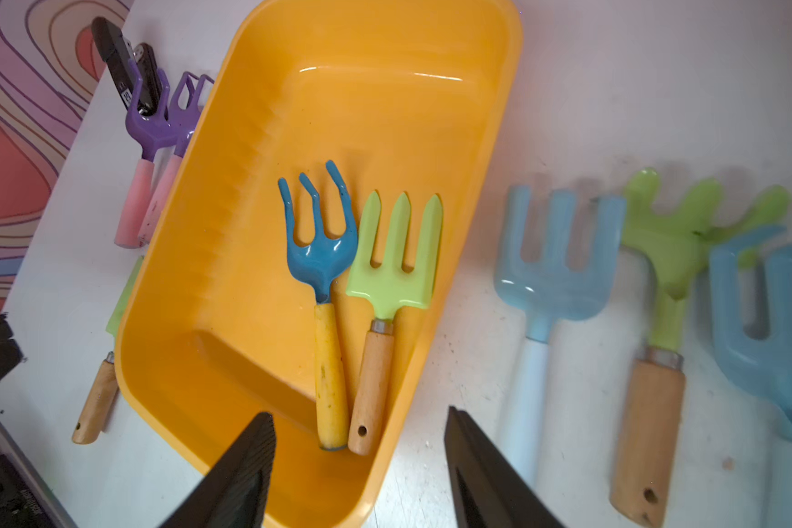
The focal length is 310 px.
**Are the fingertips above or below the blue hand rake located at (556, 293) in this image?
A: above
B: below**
B

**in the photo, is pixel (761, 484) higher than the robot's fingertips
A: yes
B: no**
B

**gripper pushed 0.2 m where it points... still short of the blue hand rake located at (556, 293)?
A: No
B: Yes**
A

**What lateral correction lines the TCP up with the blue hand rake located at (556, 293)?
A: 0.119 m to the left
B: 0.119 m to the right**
B

